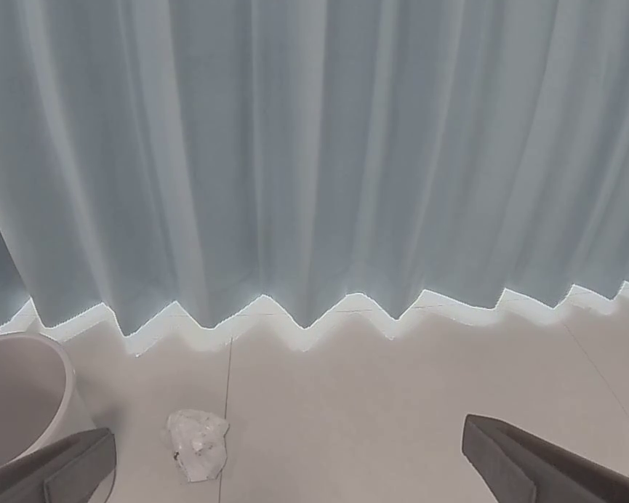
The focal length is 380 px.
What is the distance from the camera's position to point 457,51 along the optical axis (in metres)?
0.489

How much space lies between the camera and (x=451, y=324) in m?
0.780

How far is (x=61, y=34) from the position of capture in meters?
0.427

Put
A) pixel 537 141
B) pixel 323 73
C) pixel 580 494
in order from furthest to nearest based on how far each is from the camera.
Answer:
pixel 537 141 > pixel 323 73 > pixel 580 494

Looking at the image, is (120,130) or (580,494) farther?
(120,130)

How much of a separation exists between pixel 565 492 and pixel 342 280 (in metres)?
0.718

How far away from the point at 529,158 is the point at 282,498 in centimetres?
68.9

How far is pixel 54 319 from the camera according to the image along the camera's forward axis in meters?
0.739

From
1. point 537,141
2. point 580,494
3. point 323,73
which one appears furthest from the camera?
point 537,141

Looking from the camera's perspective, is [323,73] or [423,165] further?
[423,165]

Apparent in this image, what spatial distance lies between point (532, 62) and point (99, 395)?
0.955 meters

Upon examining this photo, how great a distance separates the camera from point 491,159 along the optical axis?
2.030ft

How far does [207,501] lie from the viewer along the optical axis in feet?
1.604

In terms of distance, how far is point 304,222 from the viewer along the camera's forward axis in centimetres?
62.6

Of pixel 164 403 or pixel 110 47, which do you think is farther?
pixel 164 403

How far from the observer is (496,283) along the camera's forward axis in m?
0.772

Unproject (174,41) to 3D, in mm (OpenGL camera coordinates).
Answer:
(-188, 287, -452)

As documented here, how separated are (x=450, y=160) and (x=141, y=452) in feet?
2.341

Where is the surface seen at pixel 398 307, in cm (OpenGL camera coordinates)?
(17.6, -11.7, -77.5)

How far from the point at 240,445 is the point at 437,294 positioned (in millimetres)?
540

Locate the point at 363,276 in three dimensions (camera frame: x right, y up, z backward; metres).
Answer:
(0.100, -0.051, -0.770)

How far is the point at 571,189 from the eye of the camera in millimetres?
652

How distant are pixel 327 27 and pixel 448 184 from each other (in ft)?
1.107
